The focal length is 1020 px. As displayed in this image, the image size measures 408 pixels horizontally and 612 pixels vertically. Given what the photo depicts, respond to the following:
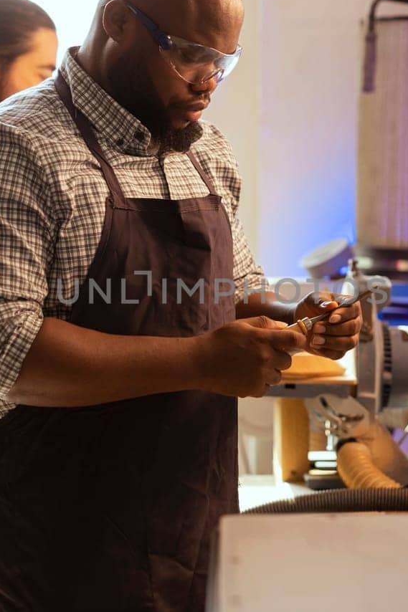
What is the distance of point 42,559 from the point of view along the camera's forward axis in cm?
127

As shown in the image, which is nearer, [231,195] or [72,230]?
[72,230]

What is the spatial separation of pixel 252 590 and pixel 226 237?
0.73m

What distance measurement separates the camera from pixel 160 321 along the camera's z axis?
4.30ft

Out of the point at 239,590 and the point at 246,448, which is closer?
the point at 239,590

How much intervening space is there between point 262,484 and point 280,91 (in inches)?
46.3

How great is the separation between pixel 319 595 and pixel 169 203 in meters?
0.67

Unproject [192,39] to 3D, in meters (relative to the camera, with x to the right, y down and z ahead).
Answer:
(-0.01, -0.35, 1.31)

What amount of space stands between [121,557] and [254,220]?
1.79 metres

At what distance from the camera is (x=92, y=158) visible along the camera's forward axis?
1.30 metres

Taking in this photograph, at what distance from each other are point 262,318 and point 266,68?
64.2 inches

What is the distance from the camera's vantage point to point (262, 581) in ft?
2.73

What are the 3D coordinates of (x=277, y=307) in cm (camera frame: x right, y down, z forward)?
(12, 0, 163)

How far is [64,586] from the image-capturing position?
1.26 metres

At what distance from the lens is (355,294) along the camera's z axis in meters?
1.93

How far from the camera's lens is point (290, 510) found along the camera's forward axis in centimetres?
122

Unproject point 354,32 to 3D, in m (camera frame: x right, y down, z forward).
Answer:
(0.41, -0.75, 2.75)

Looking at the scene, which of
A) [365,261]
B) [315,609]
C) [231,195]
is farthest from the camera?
[365,261]

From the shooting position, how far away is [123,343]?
1202mm

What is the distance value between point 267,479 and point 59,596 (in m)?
1.04

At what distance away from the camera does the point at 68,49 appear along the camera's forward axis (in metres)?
1.43

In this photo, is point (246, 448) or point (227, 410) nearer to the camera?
point (227, 410)

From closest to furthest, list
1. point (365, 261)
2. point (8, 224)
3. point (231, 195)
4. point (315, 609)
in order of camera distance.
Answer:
point (315, 609) < point (8, 224) < point (231, 195) < point (365, 261)
